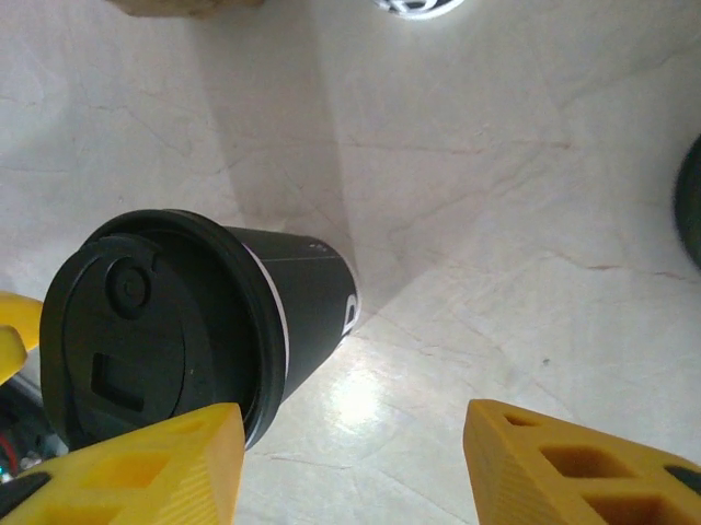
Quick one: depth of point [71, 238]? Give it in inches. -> That's 12.3 in.
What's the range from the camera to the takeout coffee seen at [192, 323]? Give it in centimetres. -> 11.4 cm.
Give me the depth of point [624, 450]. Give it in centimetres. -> Its depth is about 6.7 cm.
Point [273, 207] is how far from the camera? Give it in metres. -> Point [273, 207] sits about 0.243 m away.
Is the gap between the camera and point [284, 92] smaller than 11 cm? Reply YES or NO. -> NO
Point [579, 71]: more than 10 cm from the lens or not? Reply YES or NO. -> YES
